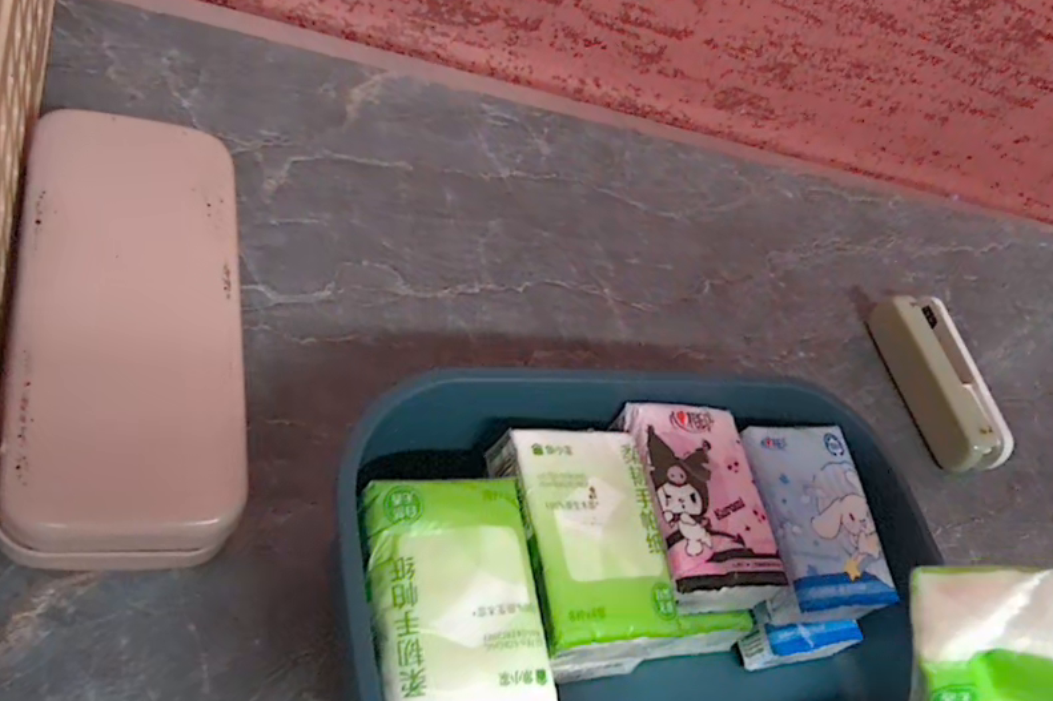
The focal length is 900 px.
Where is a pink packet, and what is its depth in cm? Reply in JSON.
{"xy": [727, 569], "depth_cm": 32.7}
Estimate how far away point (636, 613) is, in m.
0.299
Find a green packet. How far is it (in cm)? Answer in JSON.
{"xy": [1037, 641], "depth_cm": 19.7}
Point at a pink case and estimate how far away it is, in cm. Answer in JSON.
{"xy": [123, 475], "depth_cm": 27.6}
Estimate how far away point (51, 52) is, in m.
0.378
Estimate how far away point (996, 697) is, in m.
0.203
